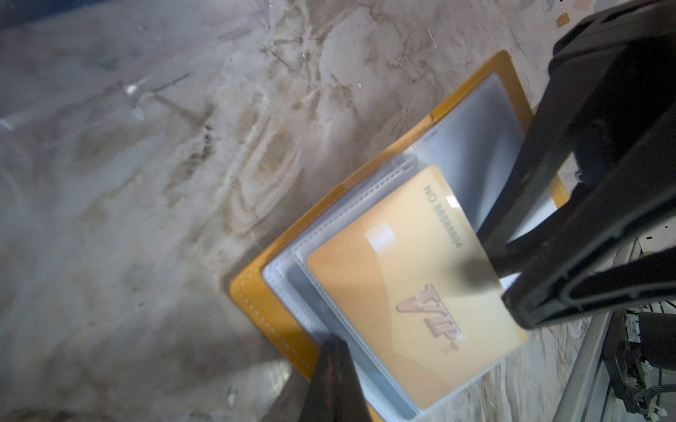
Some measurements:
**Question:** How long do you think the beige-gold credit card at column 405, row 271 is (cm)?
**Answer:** 7.4 cm.

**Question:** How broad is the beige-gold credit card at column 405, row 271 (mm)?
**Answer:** 52 mm.

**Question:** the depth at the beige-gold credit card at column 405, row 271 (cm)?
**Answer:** 8.4 cm.

